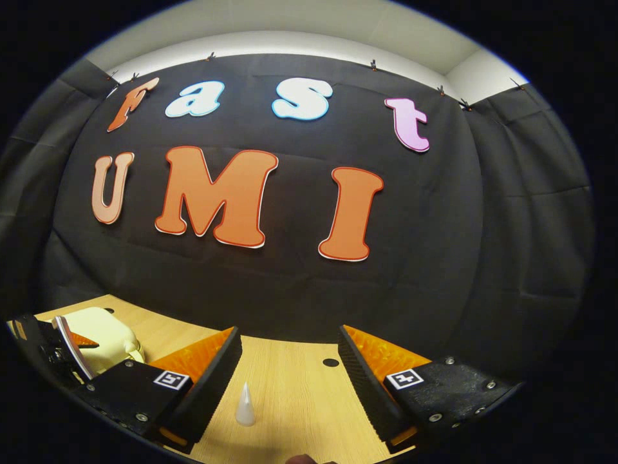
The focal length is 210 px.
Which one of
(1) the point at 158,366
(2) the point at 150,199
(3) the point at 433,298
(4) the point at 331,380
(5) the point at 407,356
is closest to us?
(1) the point at 158,366

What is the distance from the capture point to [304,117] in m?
0.529

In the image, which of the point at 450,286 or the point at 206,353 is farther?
the point at 450,286

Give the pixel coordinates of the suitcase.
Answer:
(105, 332)

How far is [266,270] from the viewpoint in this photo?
1.786 feet

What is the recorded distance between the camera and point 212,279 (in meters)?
0.531

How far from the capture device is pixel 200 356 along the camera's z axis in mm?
85

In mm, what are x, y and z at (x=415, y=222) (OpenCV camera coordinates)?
(337, -35, 590)

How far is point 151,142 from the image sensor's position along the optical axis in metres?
0.474

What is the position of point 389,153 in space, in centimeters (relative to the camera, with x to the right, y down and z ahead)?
(25.2, -27.2, 56.4)

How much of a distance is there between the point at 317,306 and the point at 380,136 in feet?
2.034

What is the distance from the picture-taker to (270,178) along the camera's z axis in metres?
0.526

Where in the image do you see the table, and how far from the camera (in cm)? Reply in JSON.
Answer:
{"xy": [291, 394], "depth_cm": 34.5}

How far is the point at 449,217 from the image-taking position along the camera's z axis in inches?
23.68

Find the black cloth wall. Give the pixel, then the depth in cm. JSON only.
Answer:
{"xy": [285, 270], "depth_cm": 55.1}

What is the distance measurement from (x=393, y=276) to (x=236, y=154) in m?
0.614

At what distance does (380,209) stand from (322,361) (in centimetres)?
54.3

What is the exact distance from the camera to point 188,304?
1.762ft

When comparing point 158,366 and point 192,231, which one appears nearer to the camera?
point 158,366

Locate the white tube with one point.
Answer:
[246, 405]

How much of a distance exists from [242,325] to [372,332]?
437mm
